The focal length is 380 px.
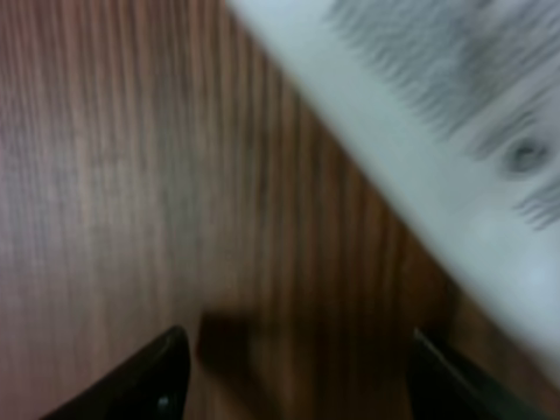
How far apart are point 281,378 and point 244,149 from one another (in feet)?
0.201

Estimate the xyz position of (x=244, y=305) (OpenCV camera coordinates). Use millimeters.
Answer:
(-9, 25, 101)

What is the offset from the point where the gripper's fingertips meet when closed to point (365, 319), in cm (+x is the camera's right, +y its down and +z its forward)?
(1.8, -0.7, 0.1)

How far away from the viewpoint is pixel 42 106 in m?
0.101

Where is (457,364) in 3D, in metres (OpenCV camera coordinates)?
(0.034, 0.029, 0.070)

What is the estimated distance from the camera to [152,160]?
99 millimetres

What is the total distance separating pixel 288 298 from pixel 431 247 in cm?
3.8

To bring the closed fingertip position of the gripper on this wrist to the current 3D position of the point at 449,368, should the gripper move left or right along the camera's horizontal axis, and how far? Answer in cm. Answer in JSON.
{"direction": "right", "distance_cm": 2.8}

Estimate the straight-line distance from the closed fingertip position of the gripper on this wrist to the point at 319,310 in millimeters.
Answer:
11

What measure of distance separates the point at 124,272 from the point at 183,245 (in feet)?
0.063

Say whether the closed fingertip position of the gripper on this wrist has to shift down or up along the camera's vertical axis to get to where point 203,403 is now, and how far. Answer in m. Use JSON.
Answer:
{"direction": "down", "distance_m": 0.019}

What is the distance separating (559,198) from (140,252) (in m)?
0.105

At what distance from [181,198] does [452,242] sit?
69 mm

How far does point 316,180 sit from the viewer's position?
0.093 metres

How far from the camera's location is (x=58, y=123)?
0.330 feet

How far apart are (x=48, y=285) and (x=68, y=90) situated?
0.054 m

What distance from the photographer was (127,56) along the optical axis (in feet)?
0.314

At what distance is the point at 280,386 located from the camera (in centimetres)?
10.2

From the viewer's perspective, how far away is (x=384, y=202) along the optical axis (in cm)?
9.1

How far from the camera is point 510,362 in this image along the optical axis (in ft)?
0.303

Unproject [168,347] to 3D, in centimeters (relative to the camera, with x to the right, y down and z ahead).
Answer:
(-2.4, 3.0, 8.2)

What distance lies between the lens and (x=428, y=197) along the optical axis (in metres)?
0.089
